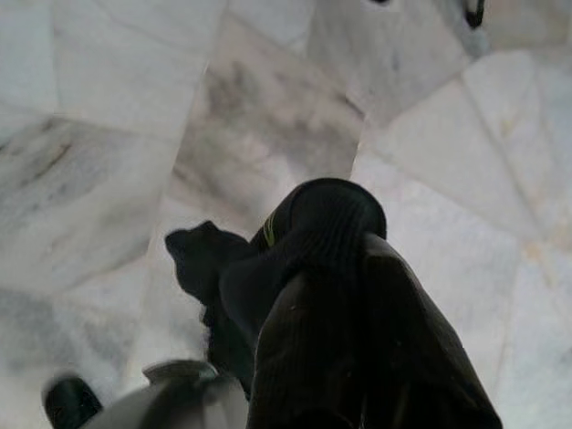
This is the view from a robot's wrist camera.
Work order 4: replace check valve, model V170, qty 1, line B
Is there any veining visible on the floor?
Yes, grey and brownish veining.
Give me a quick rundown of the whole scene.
The camera looks down at a floor of pale, irregular stone-look pieces with grey and brownish veining. Dark shapes that look like fabric fill the lower middle, with a lighter grey form at the lower left. A bit of something dark also shows at the top edge, and the image is dim and soft.
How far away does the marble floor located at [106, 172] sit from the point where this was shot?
25.8 in
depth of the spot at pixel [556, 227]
26.7 in
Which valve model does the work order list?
The work order lists model V170.
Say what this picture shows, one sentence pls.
A dim, slightly blurry downward view of dark, fabric-like shapes in front of a pale stone-look floor.
